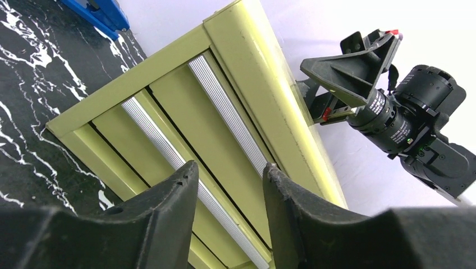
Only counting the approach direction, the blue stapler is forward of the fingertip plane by two hundred fifty millimetres.
